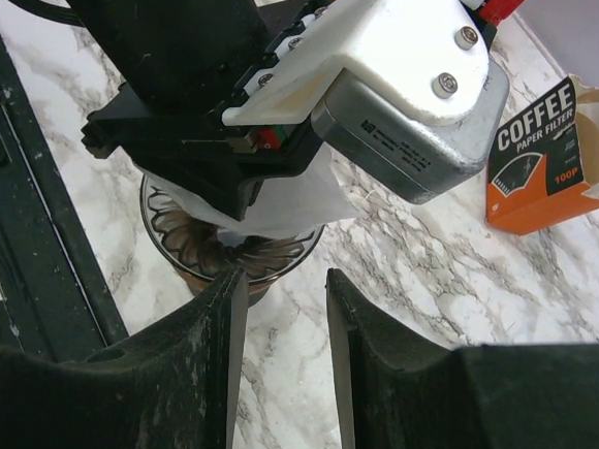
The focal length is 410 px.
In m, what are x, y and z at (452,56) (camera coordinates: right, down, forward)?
(0.036, -0.040, 0.095)

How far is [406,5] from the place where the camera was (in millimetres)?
94

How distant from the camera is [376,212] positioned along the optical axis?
482mm

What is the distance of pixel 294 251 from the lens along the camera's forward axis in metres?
0.240

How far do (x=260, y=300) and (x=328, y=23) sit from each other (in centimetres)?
34.1

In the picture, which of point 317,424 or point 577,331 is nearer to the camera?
point 317,424

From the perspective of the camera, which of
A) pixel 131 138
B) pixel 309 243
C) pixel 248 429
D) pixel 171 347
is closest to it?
pixel 171 347

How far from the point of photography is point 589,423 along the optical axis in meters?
0.029

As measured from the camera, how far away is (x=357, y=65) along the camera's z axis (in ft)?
0.298

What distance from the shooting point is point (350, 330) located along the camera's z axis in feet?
0.283

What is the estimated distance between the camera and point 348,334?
85mm

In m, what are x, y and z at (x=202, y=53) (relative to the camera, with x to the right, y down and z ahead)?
(-0.032, -0.056, 0.132)

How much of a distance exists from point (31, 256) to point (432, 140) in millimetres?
420

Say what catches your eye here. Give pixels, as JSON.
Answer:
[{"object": "ribbed clear glass dripper", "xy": [186, 233]}]

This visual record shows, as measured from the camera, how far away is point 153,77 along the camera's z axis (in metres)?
0.136

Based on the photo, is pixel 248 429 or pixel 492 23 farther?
pixel 248 429

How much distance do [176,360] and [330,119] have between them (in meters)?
0.068

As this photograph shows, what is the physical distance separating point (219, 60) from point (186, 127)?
2.5 centimetres
